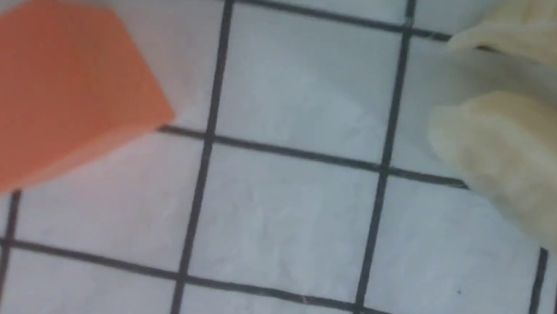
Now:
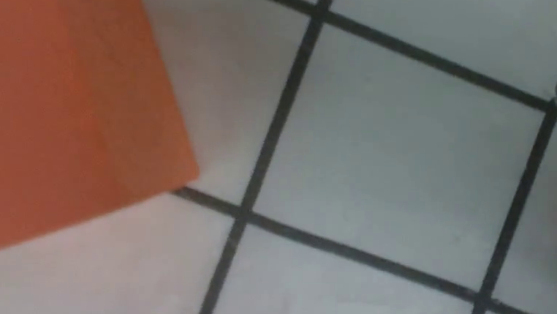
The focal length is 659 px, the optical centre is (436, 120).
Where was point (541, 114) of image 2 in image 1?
[399, 35]
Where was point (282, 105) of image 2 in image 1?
[219, 62]
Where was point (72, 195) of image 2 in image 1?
[88, 126]
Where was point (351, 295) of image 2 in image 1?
[292, 179]
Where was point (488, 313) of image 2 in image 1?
[389, 177]
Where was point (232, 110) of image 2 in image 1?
[188, 73]
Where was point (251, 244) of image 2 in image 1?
[219, 156]
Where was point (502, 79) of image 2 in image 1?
[364, 16]
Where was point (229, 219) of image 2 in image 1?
[201, 142]
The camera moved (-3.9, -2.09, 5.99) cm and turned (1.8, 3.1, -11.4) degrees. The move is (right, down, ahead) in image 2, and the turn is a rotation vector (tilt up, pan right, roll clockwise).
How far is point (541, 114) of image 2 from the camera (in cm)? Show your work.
Same point in image 1: (399, 35)
Lens distortion: small
Without the rotation = (399, 35) rotated by (-1.8, -3.1, 11.4) degrees = (379, 46)
Parallax in x = 379 − 541 = -162 px
Pixels from centre = 379 − 436 = -57 px
Depth = (focal length × move right − pixels from centre × move ahead) ÷ parallax = (659 × (-3.9) − (-57) × 5.99) ÷ (-162) = (-2570.1 − (-341.43)) ÷ (-162) = -2228.67 ÷ (-162) = 13.8 cm
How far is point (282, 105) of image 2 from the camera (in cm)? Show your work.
Same point in image 1: (219, 62)
Lens distortion: small
Without the rotation = (219, 62) rotated by (-1.8, -3.1, 11.4) degrees = (194, 36)
Parallax in x = 194 − 282 = -88 px
Pixels from centre = 194 − 436 = -242 px
Depth = (focal length × move right − pixels from centre × move ahead) ÷ parallax = (659 × (-3.9) − (-242) × 5.99) ÷ (-88) = (-2570.1 − (-1449.58)) ÷ (-88) = -1120.52 ÷ (-88) = 12.7 cm
